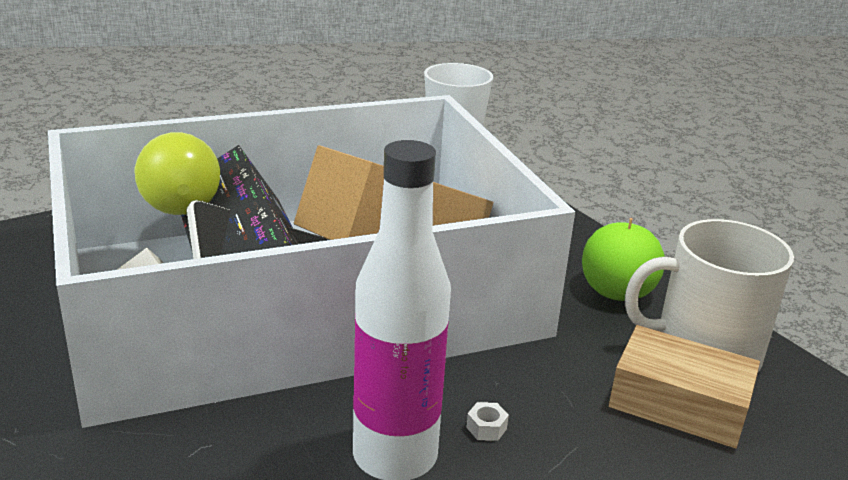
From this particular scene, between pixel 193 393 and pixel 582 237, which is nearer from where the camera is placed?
pixel 193 393

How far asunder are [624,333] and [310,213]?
0.940ft

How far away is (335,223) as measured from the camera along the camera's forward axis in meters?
0.715

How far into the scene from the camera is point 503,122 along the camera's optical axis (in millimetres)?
3272

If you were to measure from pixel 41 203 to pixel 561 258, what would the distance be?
219.9 cm

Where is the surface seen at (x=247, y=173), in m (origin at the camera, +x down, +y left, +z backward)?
(-0.058, 0.153, -0.783)

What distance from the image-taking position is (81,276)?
1.934 ft

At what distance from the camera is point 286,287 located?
2.109 ft

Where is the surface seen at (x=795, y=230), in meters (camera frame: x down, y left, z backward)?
(-0.028, -1.098, -2.661)

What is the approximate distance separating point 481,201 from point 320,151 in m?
0.156

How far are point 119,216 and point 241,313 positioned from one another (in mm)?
264

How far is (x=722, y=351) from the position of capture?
0.695m

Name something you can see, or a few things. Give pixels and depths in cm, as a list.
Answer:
- nut (484, 427): 64.3 cm
- mug (719, 292): 68.6 cm

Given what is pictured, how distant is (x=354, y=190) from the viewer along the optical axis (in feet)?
2.320

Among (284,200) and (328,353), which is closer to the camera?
(328,353)

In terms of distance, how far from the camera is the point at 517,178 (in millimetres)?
774

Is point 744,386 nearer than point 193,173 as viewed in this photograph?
Yes

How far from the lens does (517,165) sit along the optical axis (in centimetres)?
77.5
